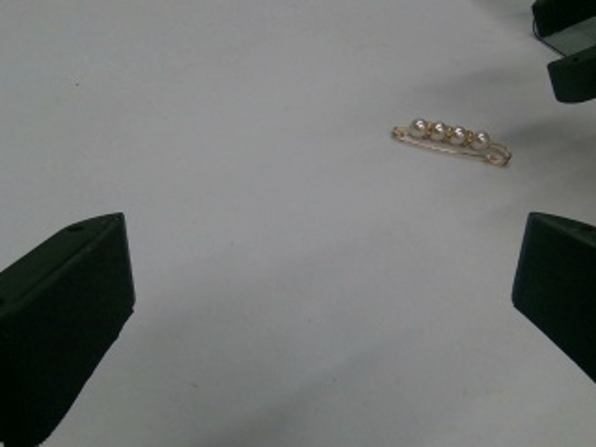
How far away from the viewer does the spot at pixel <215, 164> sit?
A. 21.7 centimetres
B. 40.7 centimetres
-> A
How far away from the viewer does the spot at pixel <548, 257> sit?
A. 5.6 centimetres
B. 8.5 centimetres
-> B
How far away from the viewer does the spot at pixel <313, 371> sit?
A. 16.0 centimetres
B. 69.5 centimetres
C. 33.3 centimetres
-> A
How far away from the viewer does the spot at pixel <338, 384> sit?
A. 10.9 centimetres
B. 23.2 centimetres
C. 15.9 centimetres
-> C
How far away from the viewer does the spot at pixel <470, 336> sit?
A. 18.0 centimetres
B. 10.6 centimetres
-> A
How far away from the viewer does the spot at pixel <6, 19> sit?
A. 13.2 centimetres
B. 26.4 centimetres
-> B
